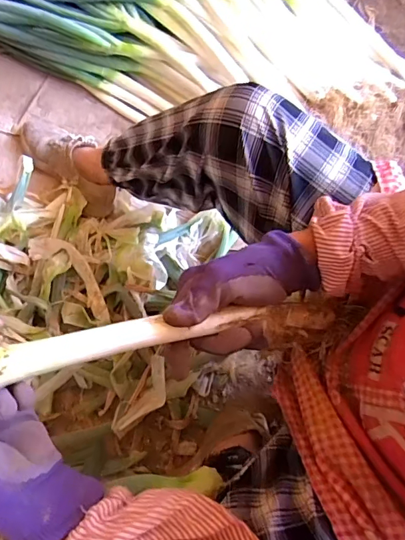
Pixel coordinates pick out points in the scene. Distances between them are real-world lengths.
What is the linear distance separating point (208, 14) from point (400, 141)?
456mm

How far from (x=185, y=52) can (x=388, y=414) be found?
2.265 ft

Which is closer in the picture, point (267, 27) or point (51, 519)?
point (51, 519)

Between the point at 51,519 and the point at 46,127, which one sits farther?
the point at 46,127

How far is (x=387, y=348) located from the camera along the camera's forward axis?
43.7cm

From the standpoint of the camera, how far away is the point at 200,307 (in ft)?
1.155

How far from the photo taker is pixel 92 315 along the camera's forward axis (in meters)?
0.675

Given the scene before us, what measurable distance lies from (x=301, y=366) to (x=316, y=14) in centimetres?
77.6

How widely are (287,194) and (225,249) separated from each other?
330mm

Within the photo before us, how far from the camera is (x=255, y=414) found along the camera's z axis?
732mm

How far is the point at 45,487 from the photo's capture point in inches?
11.33

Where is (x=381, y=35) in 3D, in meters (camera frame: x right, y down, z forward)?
(0.381, -0.513, 1.008)

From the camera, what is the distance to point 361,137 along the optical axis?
875 mm

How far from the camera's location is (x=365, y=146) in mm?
896

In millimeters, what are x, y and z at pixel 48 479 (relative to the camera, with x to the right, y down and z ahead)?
(-110, 147, 292)

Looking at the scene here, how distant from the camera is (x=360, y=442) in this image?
1.384 ft

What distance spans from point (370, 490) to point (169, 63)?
748mm

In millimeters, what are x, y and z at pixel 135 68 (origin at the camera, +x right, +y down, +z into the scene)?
(-140, -397, 851)

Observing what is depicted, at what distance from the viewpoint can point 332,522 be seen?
391 mm

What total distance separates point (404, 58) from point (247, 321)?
86.3 cm
